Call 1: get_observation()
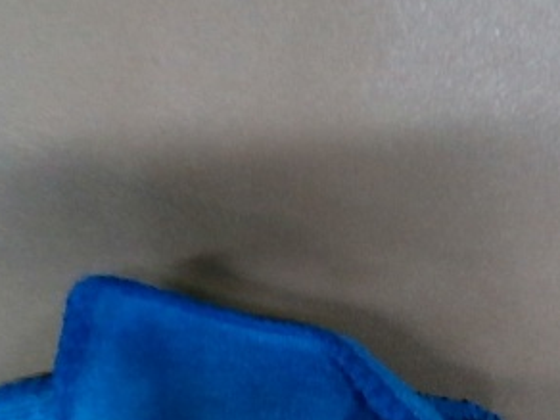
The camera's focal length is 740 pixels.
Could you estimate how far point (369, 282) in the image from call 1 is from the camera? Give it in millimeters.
159
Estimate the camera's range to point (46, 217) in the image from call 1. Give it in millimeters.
168
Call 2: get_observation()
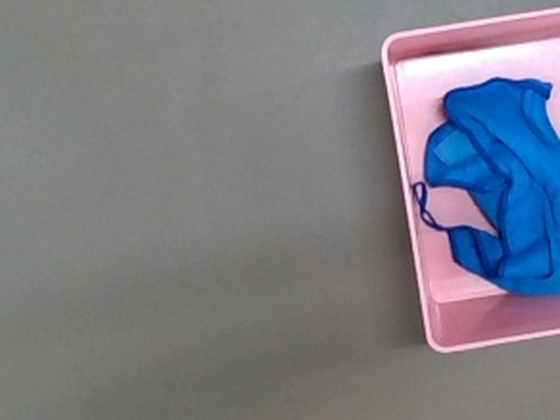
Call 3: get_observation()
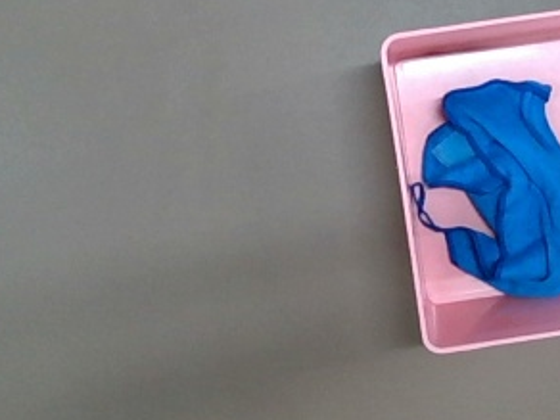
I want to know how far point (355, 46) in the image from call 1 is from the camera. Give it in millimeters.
152
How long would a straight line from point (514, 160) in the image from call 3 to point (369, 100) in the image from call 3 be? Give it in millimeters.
134
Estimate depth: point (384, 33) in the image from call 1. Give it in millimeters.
151
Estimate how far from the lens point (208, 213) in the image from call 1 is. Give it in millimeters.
162
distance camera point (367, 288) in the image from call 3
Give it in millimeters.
656
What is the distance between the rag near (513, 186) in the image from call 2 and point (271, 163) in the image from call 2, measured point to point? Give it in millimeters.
208
